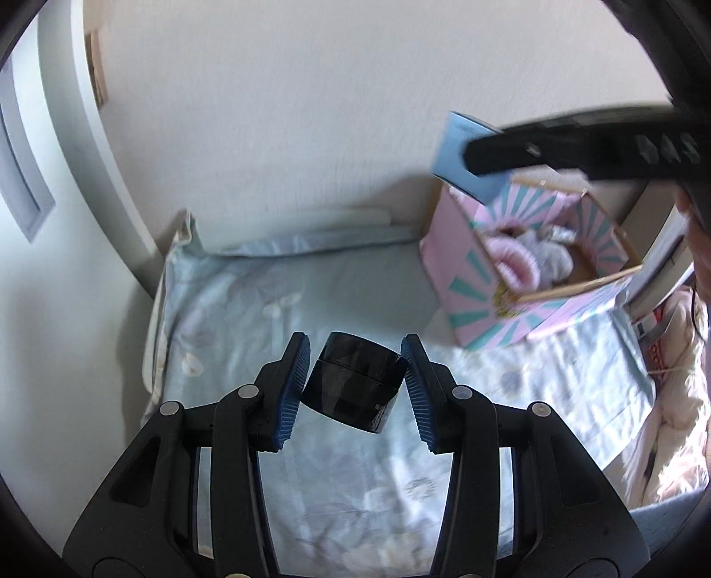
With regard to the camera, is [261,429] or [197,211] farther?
[197,211]

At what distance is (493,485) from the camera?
0.143 ft

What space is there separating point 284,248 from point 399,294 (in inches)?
5.95

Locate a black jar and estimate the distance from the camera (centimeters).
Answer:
(353, 383), 9.8 centimeters

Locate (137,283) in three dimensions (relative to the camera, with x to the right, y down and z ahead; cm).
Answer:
(-28.9, -0.4, 27.7)

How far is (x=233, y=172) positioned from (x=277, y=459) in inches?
11.28

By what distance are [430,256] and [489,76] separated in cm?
23.1

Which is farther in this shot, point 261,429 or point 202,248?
point 202,248

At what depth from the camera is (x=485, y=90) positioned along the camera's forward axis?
20.9 cm

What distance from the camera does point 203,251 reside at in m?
0.311

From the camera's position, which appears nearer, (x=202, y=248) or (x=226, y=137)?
(x=226, y=137)

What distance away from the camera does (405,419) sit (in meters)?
0.234

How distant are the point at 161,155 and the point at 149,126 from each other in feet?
0.124

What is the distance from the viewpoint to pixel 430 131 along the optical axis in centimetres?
25.0

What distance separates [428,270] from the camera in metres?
0.340

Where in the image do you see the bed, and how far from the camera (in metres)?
(231,319), 0.280 metres

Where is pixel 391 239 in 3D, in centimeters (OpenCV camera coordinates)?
(4.8, -6.2, 35.5)

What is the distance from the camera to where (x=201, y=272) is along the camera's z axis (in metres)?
0.308

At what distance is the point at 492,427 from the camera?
61 millimetres
